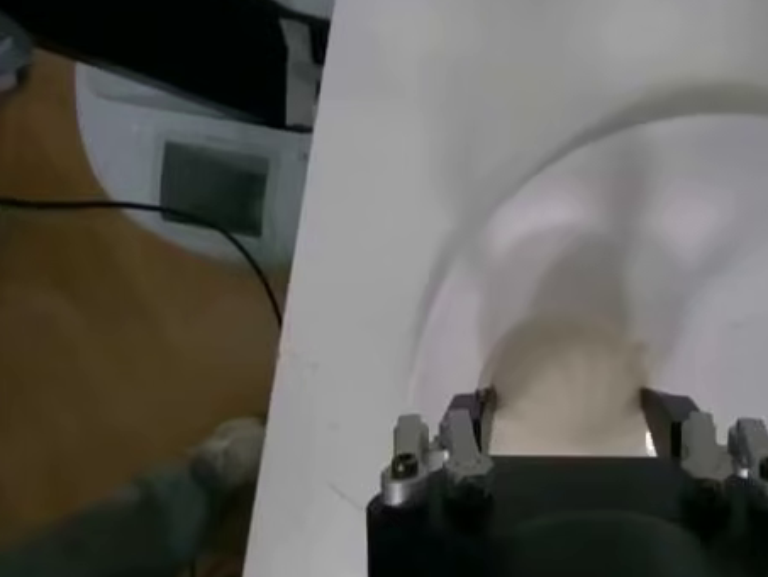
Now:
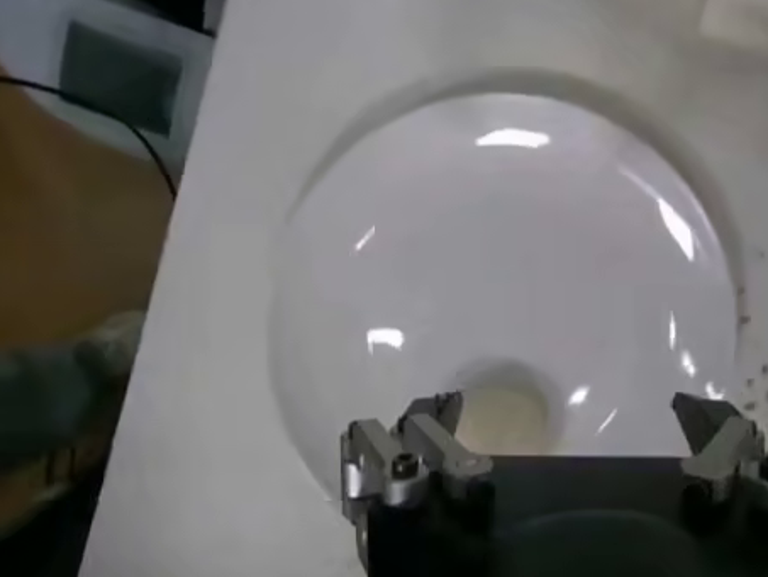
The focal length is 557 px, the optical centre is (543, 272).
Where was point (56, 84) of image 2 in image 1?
[157, 201]
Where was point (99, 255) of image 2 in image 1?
[205, 364]
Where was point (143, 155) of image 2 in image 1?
[238, 260]
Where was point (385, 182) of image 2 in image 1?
[536, 254]
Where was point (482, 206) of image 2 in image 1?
[658, 267]
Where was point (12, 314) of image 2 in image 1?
[132, 433]
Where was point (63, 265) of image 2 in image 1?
[173, 379]
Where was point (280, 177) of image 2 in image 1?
[403, 266]
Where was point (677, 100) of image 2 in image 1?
out of view
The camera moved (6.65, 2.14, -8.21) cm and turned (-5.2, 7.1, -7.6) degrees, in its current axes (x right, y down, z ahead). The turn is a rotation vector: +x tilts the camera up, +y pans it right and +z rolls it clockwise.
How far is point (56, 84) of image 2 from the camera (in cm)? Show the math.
In image 1: (157, 201)
Lens distortion: small
Corrected for the turn = (157, 201) rotated by (5.2, -7.1, 7.6) degrees = (53, 77)
Parallax in y = 77 − 84 = -7 px, too small to triangulate
Estimated depth ≈ 84.2 cm
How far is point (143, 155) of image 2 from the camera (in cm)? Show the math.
In image 1: (238, 260)
Lens distortion: small
Corrected for the turn = (238, 260) rotated by (5.2, -7.1, 7.6) degrees = (146, 157)
Parallax in x = 146 − 143 = 3 px, too small to triangulate
Estimated depth ≈ 87.0 cm
